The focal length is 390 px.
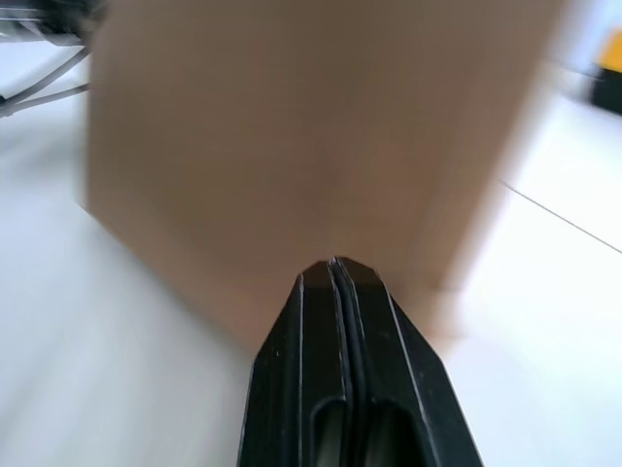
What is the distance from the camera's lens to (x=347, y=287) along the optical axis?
0.243ft

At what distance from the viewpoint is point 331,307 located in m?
0.070

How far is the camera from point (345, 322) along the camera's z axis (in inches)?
2.64

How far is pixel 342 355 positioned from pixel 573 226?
284mm

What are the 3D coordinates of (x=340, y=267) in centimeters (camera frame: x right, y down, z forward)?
(0.7, 0.8, 8.0)

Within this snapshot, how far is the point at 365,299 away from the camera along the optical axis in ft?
0.232

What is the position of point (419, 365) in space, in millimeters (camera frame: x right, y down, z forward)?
(18, 22, 61)

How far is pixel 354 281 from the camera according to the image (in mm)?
75

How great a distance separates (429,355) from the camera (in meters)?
0.063

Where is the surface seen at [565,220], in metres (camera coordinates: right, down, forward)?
(0.191, -0.008, 0.280)

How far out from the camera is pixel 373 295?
0.072m

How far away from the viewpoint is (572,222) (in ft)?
0.911

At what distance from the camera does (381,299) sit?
71 mm
